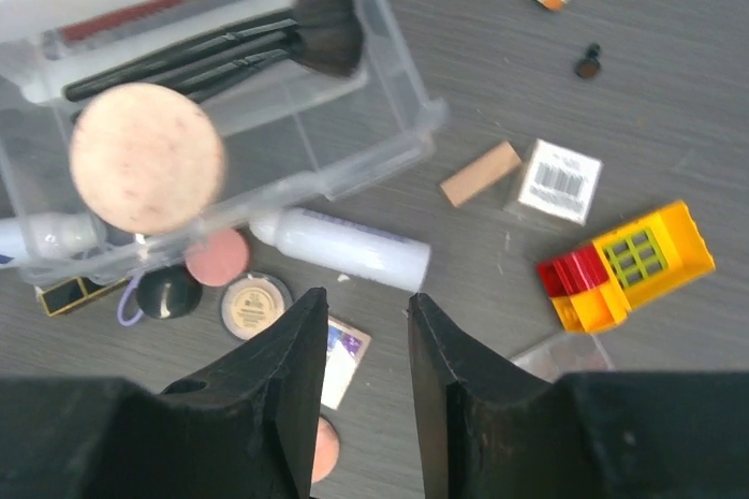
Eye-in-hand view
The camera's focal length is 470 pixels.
Measure how far the barcode tag near (562, 171) is from the gripper's fingertips.
=> 294 mm
How far the fingers are from the red-and-yellow block?
=> 362 mm
